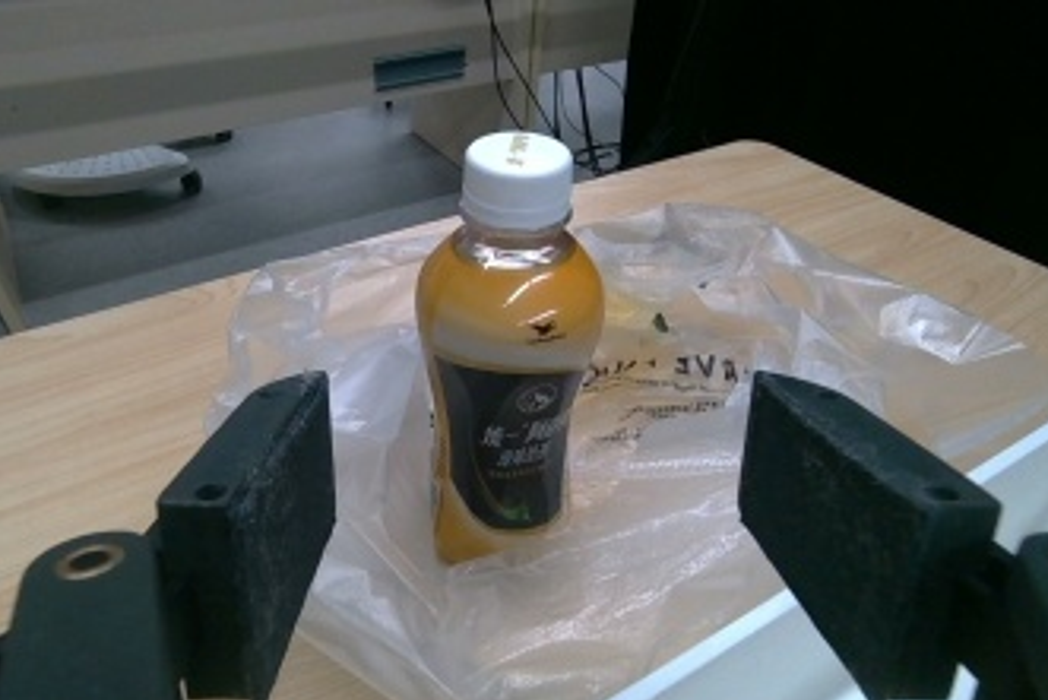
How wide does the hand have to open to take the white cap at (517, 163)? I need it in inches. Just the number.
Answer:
1.1
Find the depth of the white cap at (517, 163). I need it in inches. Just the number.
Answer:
7.1
